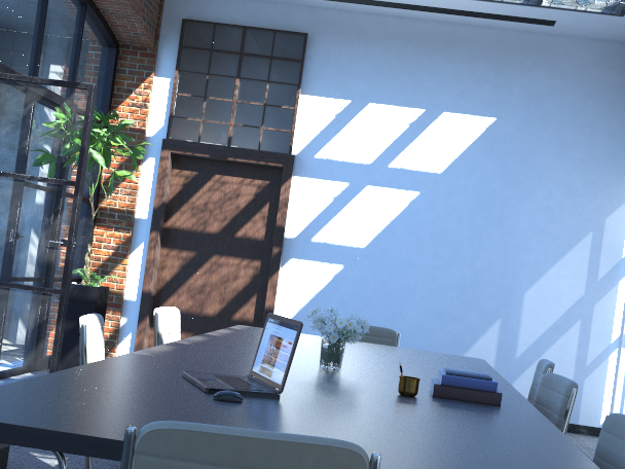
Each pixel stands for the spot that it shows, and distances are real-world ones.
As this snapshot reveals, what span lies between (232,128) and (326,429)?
7.08 meters

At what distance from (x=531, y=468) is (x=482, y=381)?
4.40 feet

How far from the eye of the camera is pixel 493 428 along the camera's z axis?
3190mm

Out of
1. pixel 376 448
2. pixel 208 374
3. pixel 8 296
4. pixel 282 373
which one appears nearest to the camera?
pixel 376 448

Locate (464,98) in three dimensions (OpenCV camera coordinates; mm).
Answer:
(1561, -1399, 9378)

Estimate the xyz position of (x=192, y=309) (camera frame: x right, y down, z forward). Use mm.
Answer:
(-1257, 785, 9597)

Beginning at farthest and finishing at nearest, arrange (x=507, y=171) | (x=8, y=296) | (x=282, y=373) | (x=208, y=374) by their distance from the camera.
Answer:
(x=507, y=171) > (x=8, y=296) > (x=208, y=374) > (x=282, y=373)

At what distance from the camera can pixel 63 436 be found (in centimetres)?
221

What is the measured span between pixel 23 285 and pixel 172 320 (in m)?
1.71

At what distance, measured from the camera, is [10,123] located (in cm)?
710

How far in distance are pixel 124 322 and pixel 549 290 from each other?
4.41 metres

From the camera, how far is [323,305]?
9408 millimetres

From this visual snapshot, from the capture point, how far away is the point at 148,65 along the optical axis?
31.7ft

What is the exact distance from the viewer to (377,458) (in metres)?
1.98

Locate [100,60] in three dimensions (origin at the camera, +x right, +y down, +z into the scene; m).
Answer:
(-2.16, -1.77, 9.44)

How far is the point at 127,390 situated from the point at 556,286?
22.7ft

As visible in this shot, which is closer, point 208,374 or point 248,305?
point 208,374

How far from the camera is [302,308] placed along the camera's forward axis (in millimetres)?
9430

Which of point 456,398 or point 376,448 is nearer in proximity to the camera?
point 376,448

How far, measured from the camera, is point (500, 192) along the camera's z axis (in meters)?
9.29

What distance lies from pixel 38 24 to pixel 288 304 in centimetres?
361

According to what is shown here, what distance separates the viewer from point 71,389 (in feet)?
9.38

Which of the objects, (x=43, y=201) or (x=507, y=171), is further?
(x=507, y=171)
